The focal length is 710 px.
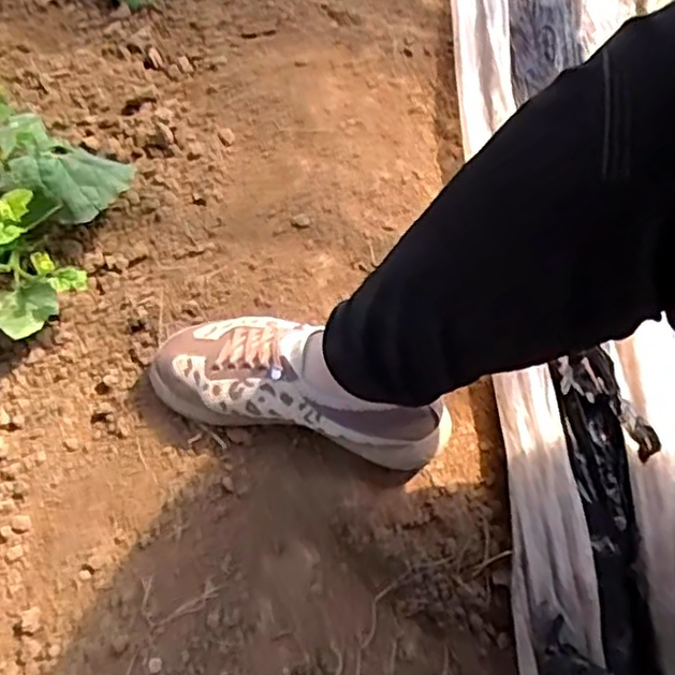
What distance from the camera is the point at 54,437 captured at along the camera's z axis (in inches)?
23.93

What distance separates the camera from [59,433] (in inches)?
24.04

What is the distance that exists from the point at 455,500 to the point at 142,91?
0.569 metres

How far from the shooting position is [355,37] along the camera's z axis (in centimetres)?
83.5

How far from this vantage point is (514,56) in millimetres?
855

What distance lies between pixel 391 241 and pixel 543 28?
14.86 inches

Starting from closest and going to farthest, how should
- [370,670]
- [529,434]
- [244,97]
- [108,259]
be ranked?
[370,670], [529,434], [108,259], [244,97]

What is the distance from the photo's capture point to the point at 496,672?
57.0 centimetres

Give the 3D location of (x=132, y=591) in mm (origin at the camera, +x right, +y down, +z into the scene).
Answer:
(-155, 190, 540)

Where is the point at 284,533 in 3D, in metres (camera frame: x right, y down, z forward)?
(-0.041, 0.150, 0.554)

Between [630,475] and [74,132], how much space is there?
26.34 inches

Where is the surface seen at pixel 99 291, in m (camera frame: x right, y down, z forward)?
(-0.235, -0.046, 0.684)

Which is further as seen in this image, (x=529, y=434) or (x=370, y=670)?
(x=529, y=434)

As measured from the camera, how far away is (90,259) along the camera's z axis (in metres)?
0.697

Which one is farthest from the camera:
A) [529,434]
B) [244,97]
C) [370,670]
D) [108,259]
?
[244,97]

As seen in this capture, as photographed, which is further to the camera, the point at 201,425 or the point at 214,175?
the point at 214,175

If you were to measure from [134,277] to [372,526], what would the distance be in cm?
32.9

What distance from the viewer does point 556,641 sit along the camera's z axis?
0.520 metres

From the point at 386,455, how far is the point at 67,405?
0.286 meters

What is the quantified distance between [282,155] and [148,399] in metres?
0.301

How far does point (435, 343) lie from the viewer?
412mm

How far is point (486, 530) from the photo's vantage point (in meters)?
0.604

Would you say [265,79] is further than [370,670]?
Yes
